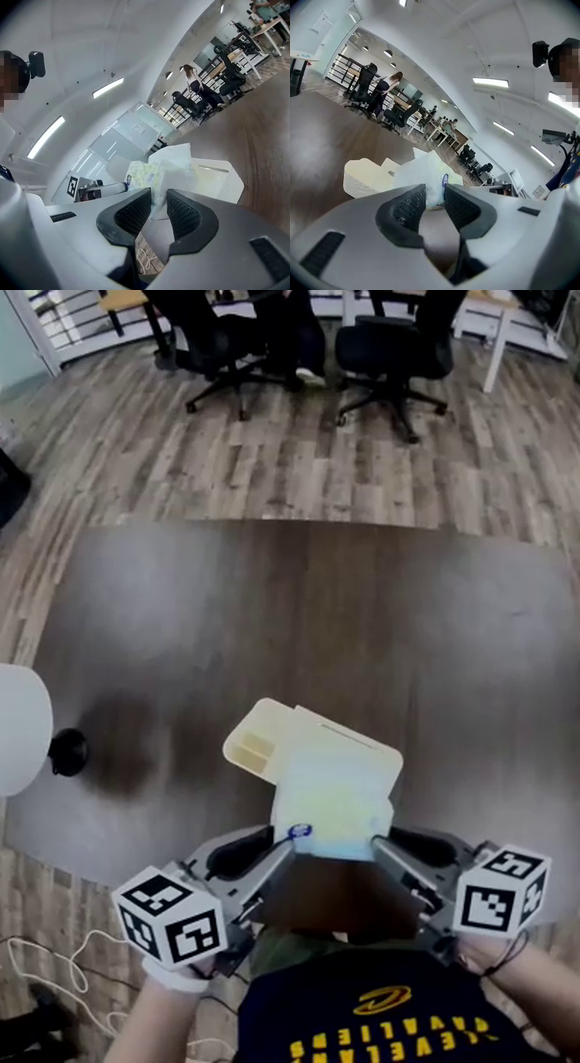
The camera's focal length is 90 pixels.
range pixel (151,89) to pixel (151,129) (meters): 1.8
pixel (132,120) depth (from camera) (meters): 3.6
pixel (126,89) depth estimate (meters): 3.6
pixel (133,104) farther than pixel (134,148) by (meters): 0.6
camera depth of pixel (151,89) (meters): 3.5
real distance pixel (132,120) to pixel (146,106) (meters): 1.1
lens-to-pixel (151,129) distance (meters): 3.7
